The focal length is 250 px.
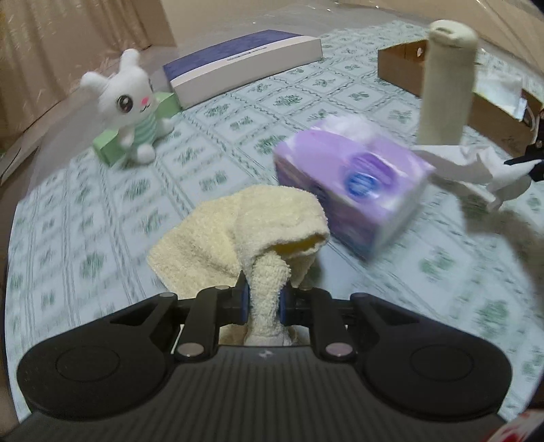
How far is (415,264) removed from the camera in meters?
0.203

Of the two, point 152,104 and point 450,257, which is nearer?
point 450,257

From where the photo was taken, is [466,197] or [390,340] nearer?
[390,340]

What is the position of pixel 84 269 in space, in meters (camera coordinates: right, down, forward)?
(-0.236, 0.070, 0.263)

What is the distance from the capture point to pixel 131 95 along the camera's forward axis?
0.308m

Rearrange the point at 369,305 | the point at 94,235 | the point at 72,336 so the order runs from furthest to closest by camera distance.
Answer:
the point at 94,235 > the point at 369,305 > the point at 72,336

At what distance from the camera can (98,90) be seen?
27.2cm

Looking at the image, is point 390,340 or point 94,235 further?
point 94,235

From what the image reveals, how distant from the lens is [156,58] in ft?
3.089

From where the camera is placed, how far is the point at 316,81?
17.58 inches

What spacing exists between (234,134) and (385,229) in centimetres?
27.9

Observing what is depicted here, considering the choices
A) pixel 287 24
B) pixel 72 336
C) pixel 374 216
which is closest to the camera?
pixel 72 336

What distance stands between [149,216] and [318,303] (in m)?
0.274

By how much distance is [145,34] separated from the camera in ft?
4.232

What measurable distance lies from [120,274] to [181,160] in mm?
192

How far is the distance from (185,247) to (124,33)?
6.239 feet

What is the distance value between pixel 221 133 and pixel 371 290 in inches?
12.39

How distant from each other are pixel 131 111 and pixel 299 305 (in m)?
0.367

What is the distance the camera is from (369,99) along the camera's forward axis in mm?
380

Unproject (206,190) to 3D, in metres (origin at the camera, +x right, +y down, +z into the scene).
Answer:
(-0.073, -0.032, 0.309)

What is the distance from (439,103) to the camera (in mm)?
215

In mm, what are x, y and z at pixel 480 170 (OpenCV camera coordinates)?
(211, -45, 179)

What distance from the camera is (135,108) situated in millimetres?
324
